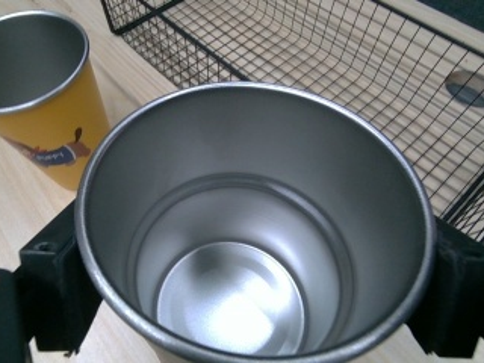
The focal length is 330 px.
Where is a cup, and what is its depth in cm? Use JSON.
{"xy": [17, 74], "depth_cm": 23.4}
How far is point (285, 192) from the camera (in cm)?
11.8
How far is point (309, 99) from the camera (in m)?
0.090
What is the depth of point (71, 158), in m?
0.228
